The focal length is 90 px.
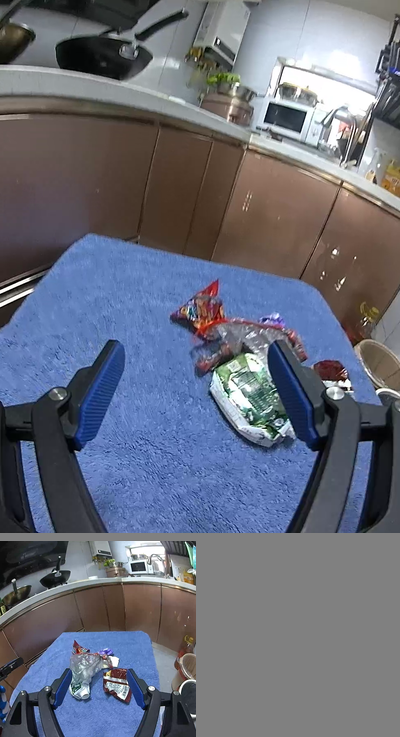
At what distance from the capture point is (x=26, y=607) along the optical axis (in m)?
0.431

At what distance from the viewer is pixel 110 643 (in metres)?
0.454

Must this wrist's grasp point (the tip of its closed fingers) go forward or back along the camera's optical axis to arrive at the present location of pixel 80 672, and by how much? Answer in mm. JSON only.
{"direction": "forward", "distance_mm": 123}

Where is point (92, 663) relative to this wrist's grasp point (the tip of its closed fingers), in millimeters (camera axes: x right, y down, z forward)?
(-22, 31, 166)

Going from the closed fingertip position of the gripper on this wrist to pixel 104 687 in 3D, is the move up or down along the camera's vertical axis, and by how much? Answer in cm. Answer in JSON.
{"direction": "down", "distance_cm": 9.1}

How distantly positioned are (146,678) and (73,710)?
10.01 inches

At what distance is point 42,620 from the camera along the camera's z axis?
0.537 m

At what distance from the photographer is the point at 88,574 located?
1.170 metres

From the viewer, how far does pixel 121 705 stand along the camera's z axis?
204mm

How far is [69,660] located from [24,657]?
40.4 centimetres

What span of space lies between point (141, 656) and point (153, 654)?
5.5 centimetres

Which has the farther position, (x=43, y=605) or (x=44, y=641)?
(x=44, y=641)

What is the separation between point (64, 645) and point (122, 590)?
2.883 ft

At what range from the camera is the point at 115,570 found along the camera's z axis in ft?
3.544

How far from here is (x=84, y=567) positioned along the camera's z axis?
1.090 metres

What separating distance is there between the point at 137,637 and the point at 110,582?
65.9cm

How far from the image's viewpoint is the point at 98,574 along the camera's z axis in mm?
1261

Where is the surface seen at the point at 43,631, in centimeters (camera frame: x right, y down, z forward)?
(-37.3, -6.1, 56.6)

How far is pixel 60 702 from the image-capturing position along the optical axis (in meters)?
0.063

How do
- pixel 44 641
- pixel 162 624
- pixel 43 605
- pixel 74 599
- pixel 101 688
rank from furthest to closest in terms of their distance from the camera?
pixel 162 624
pixel 74 599
pixel 44 641
pixel 43 605
pixel 101 688

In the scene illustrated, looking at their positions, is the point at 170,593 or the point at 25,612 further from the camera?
the point at 170,593

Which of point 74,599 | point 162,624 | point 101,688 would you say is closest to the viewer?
point 101,688

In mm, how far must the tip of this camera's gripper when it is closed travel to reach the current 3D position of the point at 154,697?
84

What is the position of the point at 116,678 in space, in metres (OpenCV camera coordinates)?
(0.056, 0.120, 0.258)

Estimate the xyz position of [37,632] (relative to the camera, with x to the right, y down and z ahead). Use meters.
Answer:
(-0.410, -0.054, 0.535)

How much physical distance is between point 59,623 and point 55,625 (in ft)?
0.109

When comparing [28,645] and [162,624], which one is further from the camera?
[162,624]
